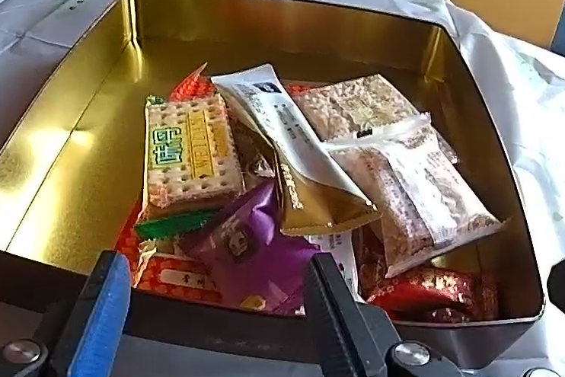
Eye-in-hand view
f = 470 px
### From the camera's point of view, does the purple wrapper need to move closer or farther to get to the gold-lined tin at 66,156?
farther

### In relation to the white-and-gold sachet, is the gold-lined tin at 66,156 right or left in the image?
left

### Would a person carrying the cracker pack over to the gold-lined tin at 66,156 have to move it toward the right or the left side of the photo?
left

### With the gripper camera view in mind, would the cracker pack be wider than 9.1 cm?
no

### For a robot that picked up the purple wrapper, which way would it carry it to reach the gold-lined tin at 66,156, left or right in the frame?
left

### which way does the white-and-gold sachet move in the image to get to the purple wrapper, up or down?
down

